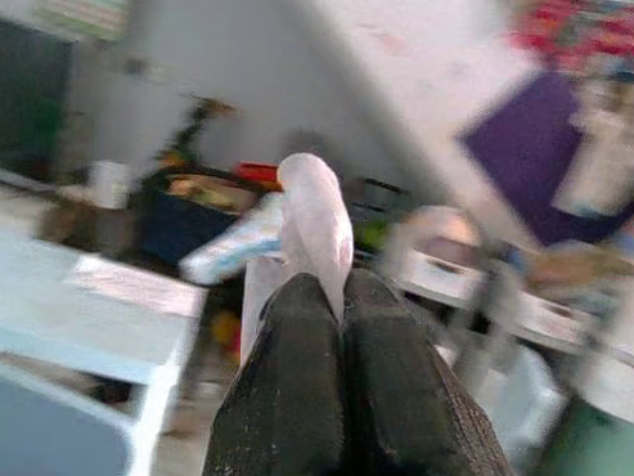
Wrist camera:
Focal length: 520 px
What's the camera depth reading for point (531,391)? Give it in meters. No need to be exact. 1.16
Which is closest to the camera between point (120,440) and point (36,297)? point (120,440)
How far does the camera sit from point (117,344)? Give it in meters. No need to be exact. 0.99
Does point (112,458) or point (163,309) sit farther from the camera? point (163,309)
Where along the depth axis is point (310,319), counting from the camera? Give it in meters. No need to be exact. 0.07
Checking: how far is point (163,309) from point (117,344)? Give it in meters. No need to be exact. 0.22
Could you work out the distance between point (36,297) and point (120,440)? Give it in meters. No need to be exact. 0.67
